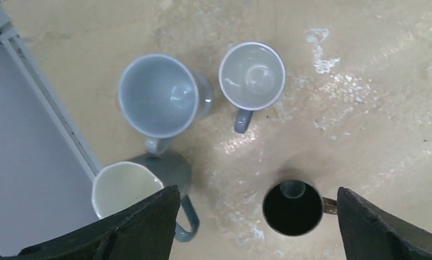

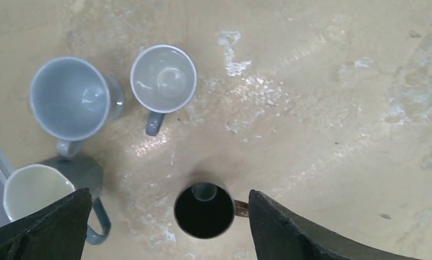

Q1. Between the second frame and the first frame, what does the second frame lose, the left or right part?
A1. left

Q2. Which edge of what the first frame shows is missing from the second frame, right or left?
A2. left

